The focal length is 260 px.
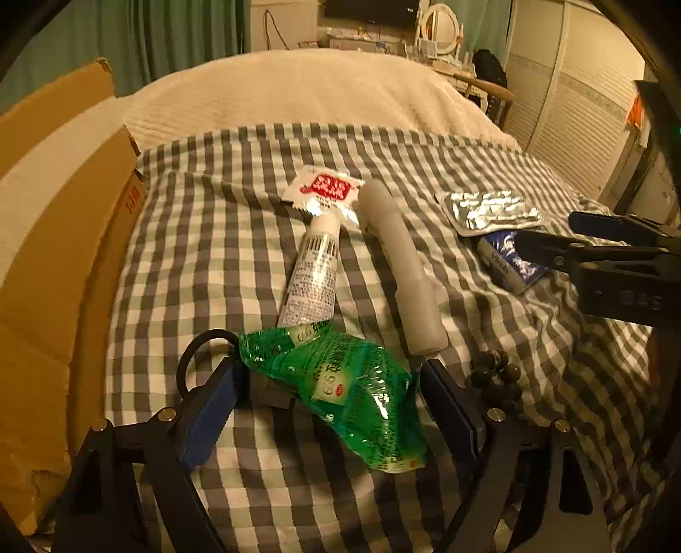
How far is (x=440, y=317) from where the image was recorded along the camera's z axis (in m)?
0.13

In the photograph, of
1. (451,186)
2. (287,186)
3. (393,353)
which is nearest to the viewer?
(393,353)

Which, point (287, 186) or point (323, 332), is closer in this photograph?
point (323, 332)

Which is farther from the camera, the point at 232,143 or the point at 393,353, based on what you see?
the point at 232,143

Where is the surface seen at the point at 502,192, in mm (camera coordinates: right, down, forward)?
(160, -91, 192)

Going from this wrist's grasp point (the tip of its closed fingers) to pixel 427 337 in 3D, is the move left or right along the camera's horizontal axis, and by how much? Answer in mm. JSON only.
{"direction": "right", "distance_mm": 47}

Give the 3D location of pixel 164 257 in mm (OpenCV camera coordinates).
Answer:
(-108, -21, 144)

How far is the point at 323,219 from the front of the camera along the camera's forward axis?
159mm

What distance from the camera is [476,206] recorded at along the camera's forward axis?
186 mm

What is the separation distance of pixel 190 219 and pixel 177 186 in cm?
5.3

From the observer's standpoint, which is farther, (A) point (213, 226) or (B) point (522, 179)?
(B) point (522, 179)

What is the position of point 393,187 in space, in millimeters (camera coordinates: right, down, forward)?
(53, -87, 204)

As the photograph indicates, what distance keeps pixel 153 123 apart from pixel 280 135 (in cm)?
18.0

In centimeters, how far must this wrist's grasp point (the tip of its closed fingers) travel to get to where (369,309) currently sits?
3.5

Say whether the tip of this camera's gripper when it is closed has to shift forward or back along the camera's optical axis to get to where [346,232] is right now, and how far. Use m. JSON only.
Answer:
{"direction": "forward", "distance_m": 0.038}

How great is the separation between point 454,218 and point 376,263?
0.09 metres

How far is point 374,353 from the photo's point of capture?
9.7 centimetres

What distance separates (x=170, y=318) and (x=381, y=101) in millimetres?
358

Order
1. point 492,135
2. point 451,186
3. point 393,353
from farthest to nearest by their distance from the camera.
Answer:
point 492,135
point 451,186
point 393,353

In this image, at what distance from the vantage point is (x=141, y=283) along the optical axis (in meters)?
0.13

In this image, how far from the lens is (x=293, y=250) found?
15.9 centimetres

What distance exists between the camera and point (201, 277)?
13.7cm

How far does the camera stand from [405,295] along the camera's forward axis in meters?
0.13

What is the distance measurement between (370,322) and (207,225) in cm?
12.6

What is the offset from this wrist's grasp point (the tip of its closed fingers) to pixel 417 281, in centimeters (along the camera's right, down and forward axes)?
(4.7, -3.9, 0.4)

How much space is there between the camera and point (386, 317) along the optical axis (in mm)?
140

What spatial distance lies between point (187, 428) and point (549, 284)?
23.6cm
